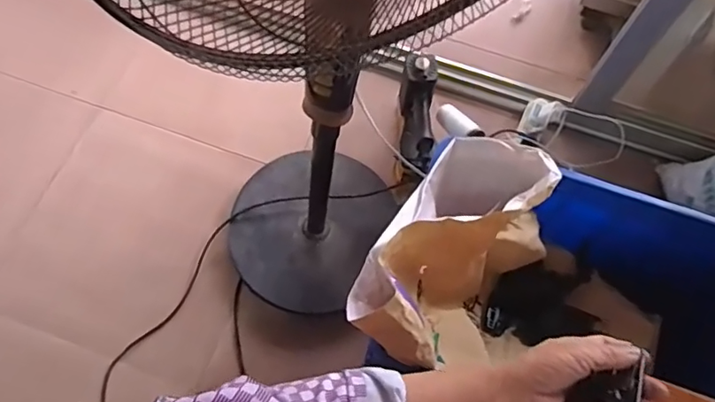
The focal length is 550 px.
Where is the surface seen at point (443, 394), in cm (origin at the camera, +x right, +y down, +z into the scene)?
(7.1, 15.9, 45.0)

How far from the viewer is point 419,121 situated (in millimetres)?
1079

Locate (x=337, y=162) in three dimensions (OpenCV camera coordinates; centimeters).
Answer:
(-4.1, -8.0, 113.7)

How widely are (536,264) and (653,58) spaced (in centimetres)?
47.1

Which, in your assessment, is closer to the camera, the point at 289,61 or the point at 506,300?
the point at 289,61

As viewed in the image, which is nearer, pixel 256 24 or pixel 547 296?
pixel 256 24

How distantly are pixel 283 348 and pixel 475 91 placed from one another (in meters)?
0.717

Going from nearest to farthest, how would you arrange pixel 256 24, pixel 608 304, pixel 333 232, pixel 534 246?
pixel 256 24, pixel 534 246, pixel 608 304, pixel 333 232

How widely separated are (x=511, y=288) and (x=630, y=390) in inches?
22.95

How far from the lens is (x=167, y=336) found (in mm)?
1062

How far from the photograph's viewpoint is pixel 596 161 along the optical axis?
1224 millimetres

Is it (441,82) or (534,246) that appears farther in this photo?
(441,82)

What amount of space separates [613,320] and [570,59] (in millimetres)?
700

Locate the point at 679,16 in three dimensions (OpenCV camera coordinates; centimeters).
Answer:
(57.5, -33.0, 97.6)

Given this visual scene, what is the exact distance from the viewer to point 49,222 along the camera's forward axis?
3.717 feet

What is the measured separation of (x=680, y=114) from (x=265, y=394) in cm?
111.4

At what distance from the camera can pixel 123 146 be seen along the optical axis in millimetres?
1216

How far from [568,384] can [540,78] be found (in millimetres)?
1137

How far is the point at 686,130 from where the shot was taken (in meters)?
1.163

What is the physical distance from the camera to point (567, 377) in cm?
45.3

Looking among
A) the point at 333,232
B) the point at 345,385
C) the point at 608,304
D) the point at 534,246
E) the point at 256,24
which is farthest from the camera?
the point at 333,232

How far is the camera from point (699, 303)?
0.997 m

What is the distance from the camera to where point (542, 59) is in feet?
4.676
